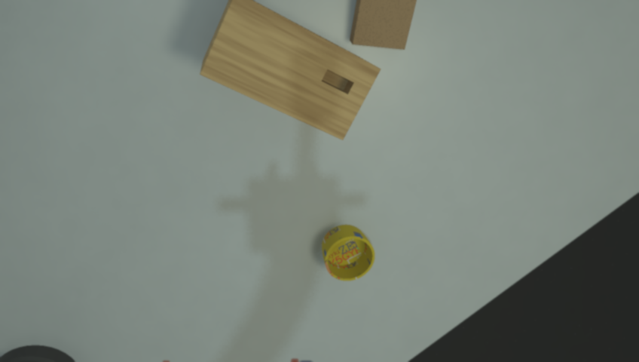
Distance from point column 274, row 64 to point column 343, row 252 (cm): 23.9
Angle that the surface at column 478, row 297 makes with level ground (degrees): 0
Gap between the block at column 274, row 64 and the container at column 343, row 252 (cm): 11.9
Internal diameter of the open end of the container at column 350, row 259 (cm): 4.8
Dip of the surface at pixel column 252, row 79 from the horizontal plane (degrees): 0
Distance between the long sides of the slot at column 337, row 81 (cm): 1.1
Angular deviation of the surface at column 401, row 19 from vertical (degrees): 79
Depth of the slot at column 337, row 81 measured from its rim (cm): 1.7
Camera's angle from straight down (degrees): 25
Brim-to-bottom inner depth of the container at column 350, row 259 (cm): 2.5
